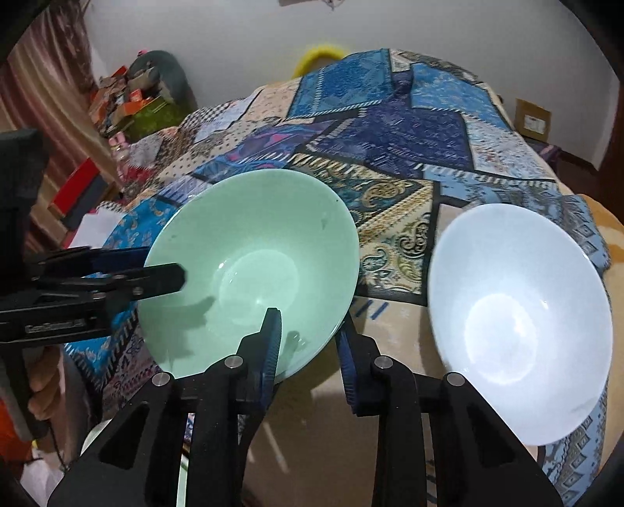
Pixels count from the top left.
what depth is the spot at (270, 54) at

Roughly 98.5 cm

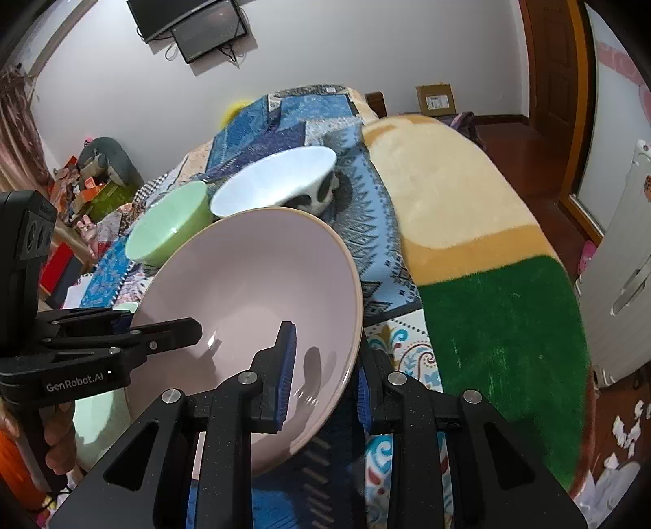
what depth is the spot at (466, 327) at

Roughly 12.6 cm

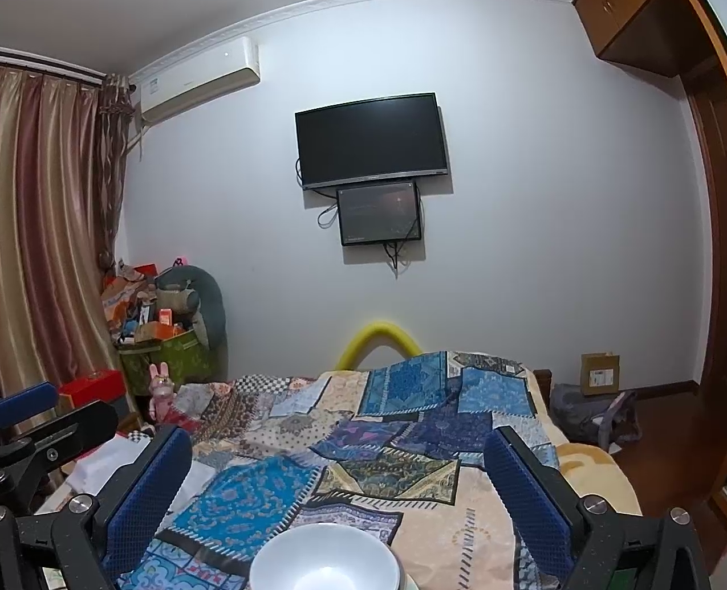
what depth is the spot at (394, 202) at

Roughly 167.7 cm

